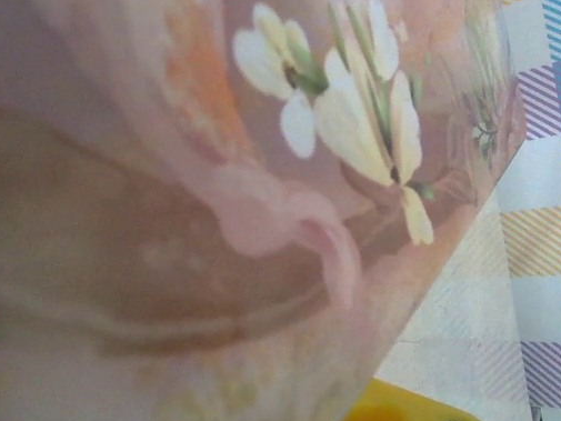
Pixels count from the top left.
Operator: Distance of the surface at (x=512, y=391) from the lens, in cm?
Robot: around 47.3 cm
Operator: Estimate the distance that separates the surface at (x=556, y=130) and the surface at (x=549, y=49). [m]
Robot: around 0.101 m
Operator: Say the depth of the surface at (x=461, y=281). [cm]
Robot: around 36.9 cm
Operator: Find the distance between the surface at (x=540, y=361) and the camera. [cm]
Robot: around 58.7 cm
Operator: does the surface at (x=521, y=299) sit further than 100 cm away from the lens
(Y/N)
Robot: N
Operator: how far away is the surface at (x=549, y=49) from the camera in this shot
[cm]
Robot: around 55.1 cm
